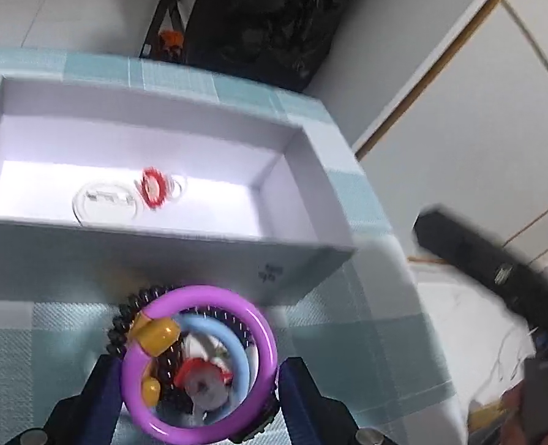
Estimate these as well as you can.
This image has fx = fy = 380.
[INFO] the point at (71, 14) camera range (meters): 1.102
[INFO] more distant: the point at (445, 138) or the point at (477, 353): point at (477, 353)
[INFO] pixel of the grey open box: (138, 256)
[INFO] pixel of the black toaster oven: Not in this picture
